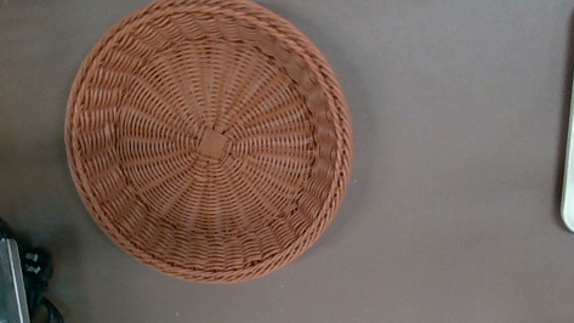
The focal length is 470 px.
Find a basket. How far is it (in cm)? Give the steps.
Pixel: (210, 124)
Endpoints: (66, 139), (351, 139)
Span in the image = 351 - 66 = 285 px
True span ≈ 28.9 cm
Distance from the camera = focal length × true span / span in the image = 470 × 28.9 / 285 = 47.7 cm
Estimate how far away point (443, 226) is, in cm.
55.4
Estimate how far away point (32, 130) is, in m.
0.534
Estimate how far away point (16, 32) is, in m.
0.498
